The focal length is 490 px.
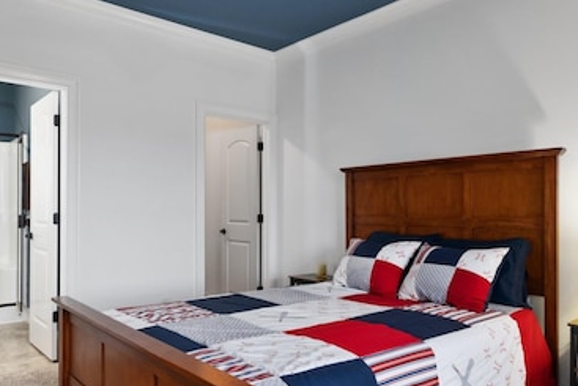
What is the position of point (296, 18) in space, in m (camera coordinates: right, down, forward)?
(0.08, -1.44, 4.14)

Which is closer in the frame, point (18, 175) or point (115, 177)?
point (115, 177)

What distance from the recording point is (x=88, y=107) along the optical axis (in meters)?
3.94

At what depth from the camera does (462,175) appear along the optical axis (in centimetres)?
329

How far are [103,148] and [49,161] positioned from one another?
0.44 metres

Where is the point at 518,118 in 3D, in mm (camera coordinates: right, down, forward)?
(1467, -469, 3072)

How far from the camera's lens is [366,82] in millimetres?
4123

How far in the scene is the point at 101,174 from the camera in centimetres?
397

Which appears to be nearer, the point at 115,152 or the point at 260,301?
the point at 260,301

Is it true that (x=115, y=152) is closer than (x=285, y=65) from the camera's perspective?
Yes

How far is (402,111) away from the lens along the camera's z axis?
3808 mm

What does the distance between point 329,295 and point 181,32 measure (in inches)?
107

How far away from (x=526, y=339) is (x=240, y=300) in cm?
162

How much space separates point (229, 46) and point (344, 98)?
124cm

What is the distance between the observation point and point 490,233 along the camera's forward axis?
10.2 feet

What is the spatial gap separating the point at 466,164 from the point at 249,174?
8.24ft

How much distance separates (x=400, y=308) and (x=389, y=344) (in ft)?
2.37

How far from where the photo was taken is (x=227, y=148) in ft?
18.1

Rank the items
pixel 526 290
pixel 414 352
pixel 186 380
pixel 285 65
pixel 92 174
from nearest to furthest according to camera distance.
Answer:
pixel 186 380 → pixel 414 352 → pixel 526 290 → pixel 92 174 → pixel 285 65

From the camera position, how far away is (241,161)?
531 centimetres

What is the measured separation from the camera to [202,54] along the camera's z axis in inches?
180

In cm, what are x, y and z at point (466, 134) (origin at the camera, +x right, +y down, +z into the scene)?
(124, -40, 336)

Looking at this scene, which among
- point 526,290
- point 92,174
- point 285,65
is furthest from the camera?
point 285,65
